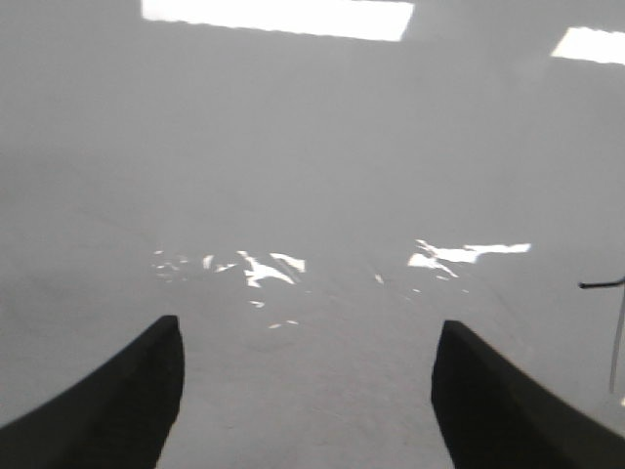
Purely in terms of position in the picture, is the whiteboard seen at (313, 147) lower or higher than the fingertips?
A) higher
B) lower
A)
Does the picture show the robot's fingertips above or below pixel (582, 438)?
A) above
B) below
A)
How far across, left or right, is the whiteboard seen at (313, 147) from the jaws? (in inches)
Right 0.1 inches
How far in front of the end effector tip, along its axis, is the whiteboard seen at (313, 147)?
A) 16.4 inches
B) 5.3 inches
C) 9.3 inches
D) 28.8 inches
B)
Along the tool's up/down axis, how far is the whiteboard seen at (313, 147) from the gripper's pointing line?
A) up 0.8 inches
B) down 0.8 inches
A)
